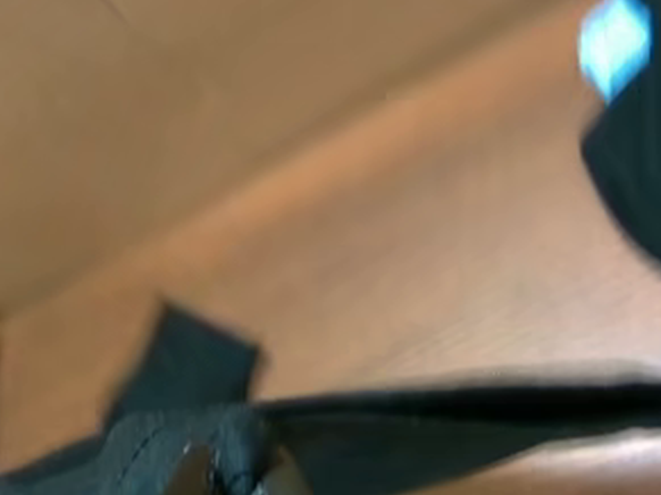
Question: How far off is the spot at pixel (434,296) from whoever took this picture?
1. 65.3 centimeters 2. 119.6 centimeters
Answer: 1.

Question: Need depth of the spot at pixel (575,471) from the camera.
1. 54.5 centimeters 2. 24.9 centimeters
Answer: 1.

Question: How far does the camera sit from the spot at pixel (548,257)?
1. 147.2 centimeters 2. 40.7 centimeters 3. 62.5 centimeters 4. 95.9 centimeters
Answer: 3.

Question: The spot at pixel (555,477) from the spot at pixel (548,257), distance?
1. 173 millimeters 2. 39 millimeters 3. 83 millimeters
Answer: 1.

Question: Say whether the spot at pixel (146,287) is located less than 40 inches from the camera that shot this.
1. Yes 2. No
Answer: 1.

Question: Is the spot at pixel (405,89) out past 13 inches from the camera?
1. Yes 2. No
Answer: 1.

